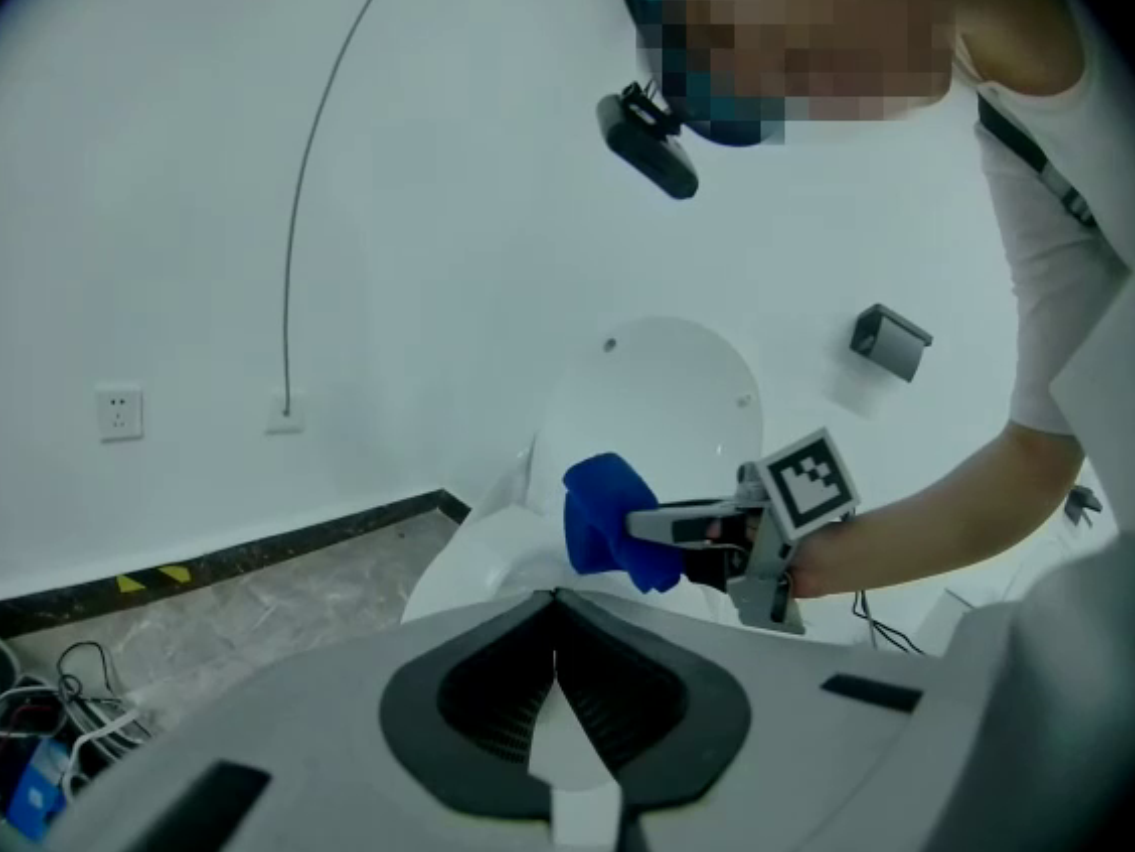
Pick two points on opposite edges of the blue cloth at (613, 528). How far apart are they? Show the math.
True span ~ 13.4 cm
Endpoints: (582, 462), (642, 591)
Span in the image = sqrt((642 - 582)**2 + (591 - 462)**2) = 142 px
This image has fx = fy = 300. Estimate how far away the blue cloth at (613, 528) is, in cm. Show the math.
Depth = focal length * true span / span in the image = 300 * 13.4 / 142 = 28.3 cm
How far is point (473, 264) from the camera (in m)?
0.828
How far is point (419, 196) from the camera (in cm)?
58.5
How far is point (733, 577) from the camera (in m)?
0.221
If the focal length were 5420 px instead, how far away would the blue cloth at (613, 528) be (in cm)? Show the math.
Depth = focal length * true span / span in the image = 5420 * 13.4 / 142 = 511.5 cm
